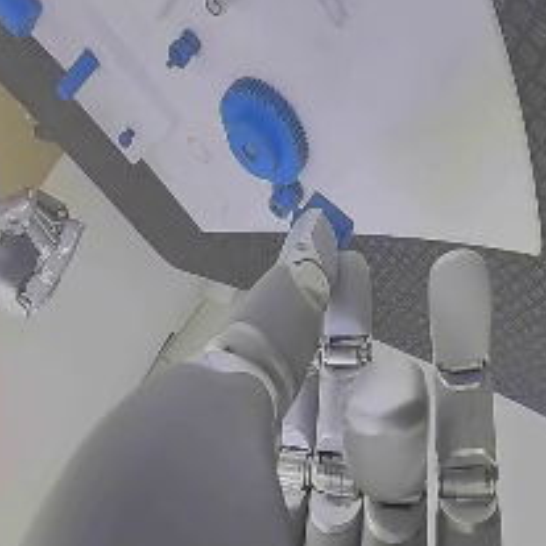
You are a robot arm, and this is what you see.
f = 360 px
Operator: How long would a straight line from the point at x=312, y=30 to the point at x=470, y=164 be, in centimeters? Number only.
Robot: 8.3
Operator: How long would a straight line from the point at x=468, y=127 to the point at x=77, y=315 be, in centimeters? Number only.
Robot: 146.9
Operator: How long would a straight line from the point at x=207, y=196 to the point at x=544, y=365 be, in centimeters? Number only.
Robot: 30.8
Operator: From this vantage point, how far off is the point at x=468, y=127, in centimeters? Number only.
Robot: 14.0
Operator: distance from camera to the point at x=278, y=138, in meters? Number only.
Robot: 0.209
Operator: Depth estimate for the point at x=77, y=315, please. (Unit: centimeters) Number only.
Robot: 131.9
